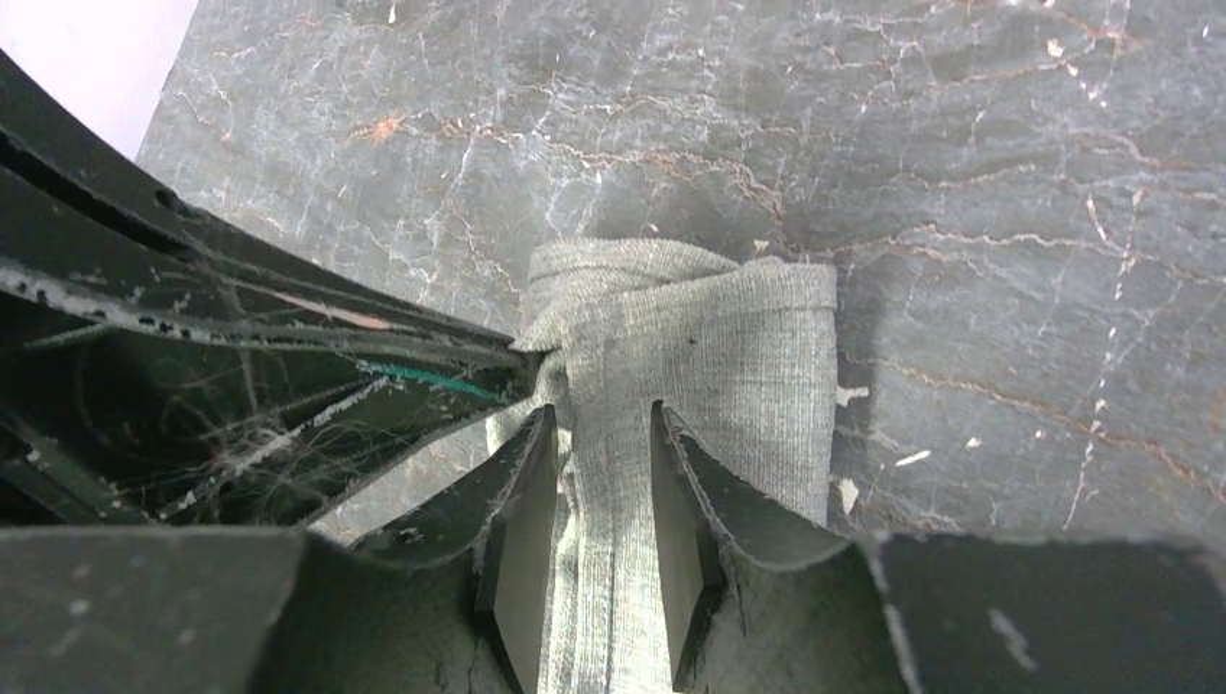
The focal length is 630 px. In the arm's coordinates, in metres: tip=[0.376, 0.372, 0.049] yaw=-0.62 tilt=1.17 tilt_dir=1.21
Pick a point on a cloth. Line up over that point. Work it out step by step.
Cloth: pixel (700, 331)
Going straight down, the gripper lands at: (620, 422)
Gap right in the picture ≈ 0.022 m
Gap up in the picture ≈ 0.021 m
Picture right, in the arm's axes = (cos(yaw), sin(yaw)) = (cos(-0.62), sin(-0.62)) = (0.814, -0.581)
Picture up, in the arm's axes = (-sin(yaw), cos(yaw)) = (0.581, 0.814)
Move = gap right × picture right + gap up × picture up = 0.022 × (0.814, -0.581) + 0.021 × (0.581, 0.814) = (0.030, 0.004) m
New position = tip + move = (0.376, 0.372) + (0.030, 0.004) = (0.406, 0.376) m
Distance to move = √(0.030² + 0.004²) = 0.030 m
Lined up to begin with (within 0.02 m)? 0.030 ≥ 0.02, so no
